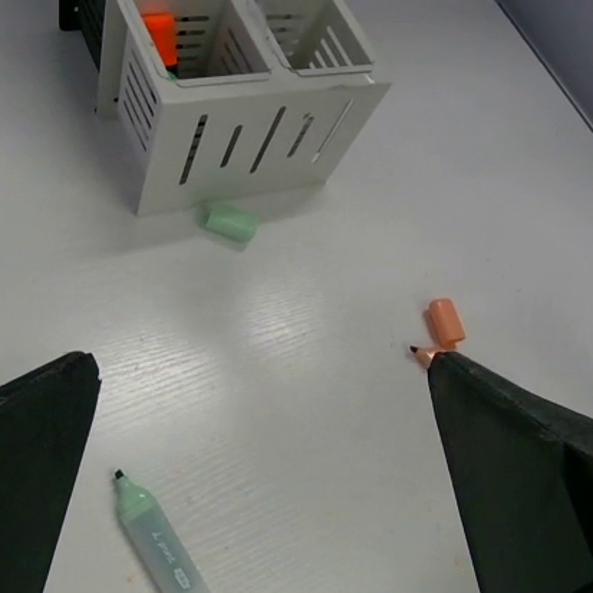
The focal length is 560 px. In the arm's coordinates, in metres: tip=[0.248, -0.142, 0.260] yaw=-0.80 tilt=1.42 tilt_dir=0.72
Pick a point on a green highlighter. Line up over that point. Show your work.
Green highlighter: pixel (162, 554)
Spot straight below the gripper: (150, 512)
Offset right in the picture ≈ 0.010 m
Offset up in the picture ≈ -0.024 m
Picture right, in the arm's axes = (cos(yaw), sin(yaw)) = (cos(-0.80), sin(-0.80)) = (0.697, -0.717)
Picture up, in the arm's axes = (-sin(yaw), cos(yaw)) = (0.717, 0.697)
Move = offset right × picture right + offset up × picture up = 0.010 × (0.697, -0.717) + (-0.024) × (0.717, 0.697) = (-0.010, -0.024) m
Goal = tip + move = (0.248, -0.142) + (-0.010, -0.024) = (0.238, -0.166) m
Length of the move = √((-0.010)² + (-0.024)²) = 0.026 m
Lined up to begin with (within 0.02 m)? 0.026 ≥ 0.02, so no
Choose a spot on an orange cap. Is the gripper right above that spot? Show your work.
Orange cap: pixel (160, 23)
Spot straight below the gripper: (150, 512)
Offset right in the picture ≈ -0.043 m
Offset up in the picture ≈ 0.299 m
Picture right, in the arm's axes = (cos(yaw), sin(yaw)) = (cos(-0.80), sin(-0.80)) = (0.697, -0.717)
Picture up, in the arm's axes = (-sin(yaw), cos(yaw)) = (0.717, 0.697)
Move = offset right × picture right + offset up × picture up = -0.043 × (0.697, -0.717) + 0.299 × (0.717, 0.697) = (0.184, 0.239) m
Goal = tip + move = (0.248, -0.142) + (0.184, 0.239) = (0.432, 0.097) m
Length of the move = √(0.184² + 0.239²) = 0.302 m
Lined up (within 0.02 m)? 0.302 ≥ 0.02, so no
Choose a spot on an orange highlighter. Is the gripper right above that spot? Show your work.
Orange highlighter: pixel (447, 328)
Spot straight below the gripper: (150, 512)
Offset right in the picture ≈ 0.235 m
Offset up in the picture ≈ 0.163 m
Picture right, in the arm's axes = (cos(yaw), sin(yaw)) = (cos(-0.80), sin(-0.80)) = (0.697, -0.717)
Picture up, in the arm's axes = (-sin(yaw), cos(yaw)) = (0.717, 0.697)
Move = offset right × picture right + offset up × picture up = 0.235 × (0.697, -0.717) + 0.163 × (0.717, 0.697) = (0.281, -0.055) m
Goal = tip + move = (0.248, -0.142) + (0.281, -0.055) = (0.529, -0.197) m
Length of the move = √(0.281² + (-0.055)²) = 0.286 m
Lined up (within 0.02 m)? 0.286 ≥ 0.02, so no
